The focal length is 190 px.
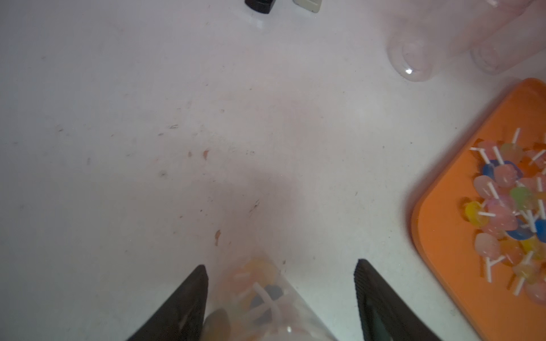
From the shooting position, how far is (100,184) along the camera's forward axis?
13.9 centimetres

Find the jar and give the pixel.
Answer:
(266, 307)

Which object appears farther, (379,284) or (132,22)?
(132,22)

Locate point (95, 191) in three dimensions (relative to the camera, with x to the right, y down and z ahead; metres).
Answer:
(-0.129, 0.016, 0.138)

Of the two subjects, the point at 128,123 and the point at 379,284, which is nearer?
the point at 379,284

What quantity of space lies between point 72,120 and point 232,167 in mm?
125

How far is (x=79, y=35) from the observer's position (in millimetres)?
163

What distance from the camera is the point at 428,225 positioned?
18.0 centimetres

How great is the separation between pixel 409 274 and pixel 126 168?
249mm

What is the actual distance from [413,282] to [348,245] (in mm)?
67

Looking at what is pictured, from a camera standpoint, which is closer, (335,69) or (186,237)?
(186,237)

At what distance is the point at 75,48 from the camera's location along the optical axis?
16.0 centimetres

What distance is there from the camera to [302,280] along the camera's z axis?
0.151m

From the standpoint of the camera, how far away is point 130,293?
0.128 metres

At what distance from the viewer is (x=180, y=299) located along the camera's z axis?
7.0 cm

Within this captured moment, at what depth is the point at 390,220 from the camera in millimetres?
178

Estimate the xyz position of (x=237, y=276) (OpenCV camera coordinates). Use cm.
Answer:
(-2.7, 7.6, 14.2)

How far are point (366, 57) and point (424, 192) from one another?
0.153 metres

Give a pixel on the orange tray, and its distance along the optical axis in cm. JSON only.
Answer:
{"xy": [442, 236], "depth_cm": 18.1}
